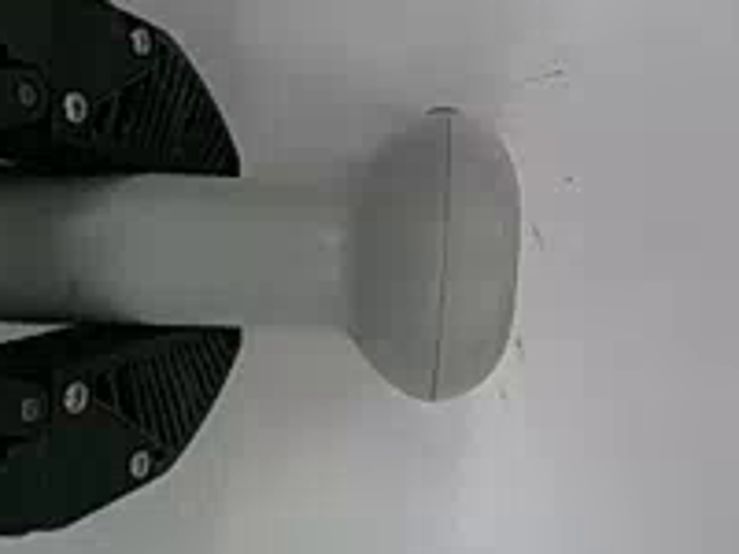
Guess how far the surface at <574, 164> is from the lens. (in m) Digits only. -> 0.26
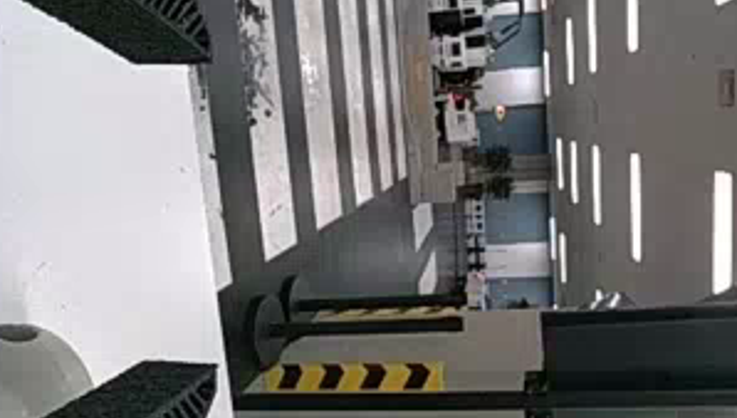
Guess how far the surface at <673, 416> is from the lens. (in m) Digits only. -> 1.38
